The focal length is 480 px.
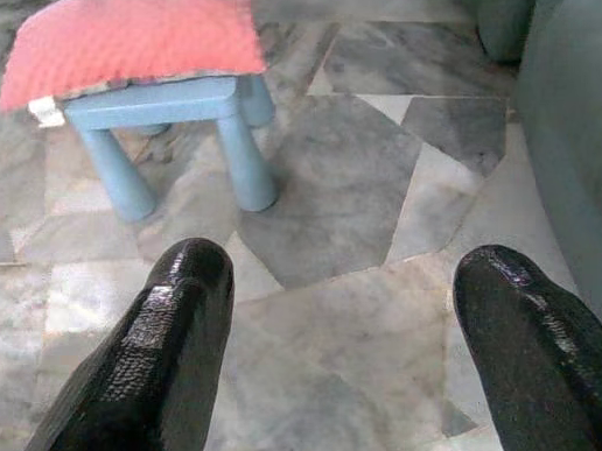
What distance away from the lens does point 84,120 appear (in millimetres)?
754

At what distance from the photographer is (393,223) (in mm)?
897

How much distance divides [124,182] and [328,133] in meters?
0.434

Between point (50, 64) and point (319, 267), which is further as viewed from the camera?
point (319, 267)

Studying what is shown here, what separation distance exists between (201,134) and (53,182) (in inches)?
13.13

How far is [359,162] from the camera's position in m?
0.987

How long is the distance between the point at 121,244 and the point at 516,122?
848 mm

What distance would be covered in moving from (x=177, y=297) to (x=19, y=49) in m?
0.855

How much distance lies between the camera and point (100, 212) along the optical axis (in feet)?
3.229

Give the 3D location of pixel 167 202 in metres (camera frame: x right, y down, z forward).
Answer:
(-0.271, -0.047, 0.981)

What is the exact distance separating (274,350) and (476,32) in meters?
0.934

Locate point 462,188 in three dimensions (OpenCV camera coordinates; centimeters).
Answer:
(31.5, -7.2, 92.2)

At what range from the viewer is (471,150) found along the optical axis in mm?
973

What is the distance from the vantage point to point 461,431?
2.242 feet

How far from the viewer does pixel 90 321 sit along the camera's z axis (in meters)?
0.848

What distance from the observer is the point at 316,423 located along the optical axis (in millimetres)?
714

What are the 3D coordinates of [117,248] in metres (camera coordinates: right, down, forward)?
(-0.353, 0.045, 0.929)

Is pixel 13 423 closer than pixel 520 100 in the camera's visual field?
Yes

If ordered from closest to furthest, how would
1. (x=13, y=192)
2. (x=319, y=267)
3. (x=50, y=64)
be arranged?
(x=50, y=64) → (x=319, y=267) → (x=13, y=192)

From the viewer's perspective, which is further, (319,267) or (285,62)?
(285,62)

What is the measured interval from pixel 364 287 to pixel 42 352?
1.859ft

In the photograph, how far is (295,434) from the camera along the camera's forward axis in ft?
2.322

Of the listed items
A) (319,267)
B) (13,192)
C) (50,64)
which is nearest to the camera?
(50,64)
